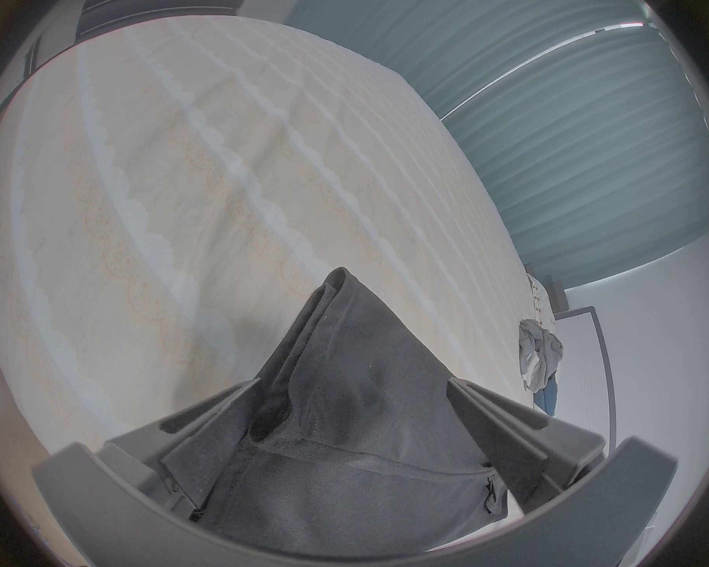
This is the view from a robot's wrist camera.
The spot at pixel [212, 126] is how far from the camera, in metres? Maybe 0.11 m.
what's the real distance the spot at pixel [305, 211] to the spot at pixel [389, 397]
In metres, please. Just about 0.16 m.
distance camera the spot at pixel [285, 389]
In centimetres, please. It's about 10 cm away.
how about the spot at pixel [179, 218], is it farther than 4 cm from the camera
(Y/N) Y
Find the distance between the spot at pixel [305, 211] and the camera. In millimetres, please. Its depth is about 150 mm.
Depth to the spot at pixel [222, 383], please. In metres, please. Approximately 0.09 m.
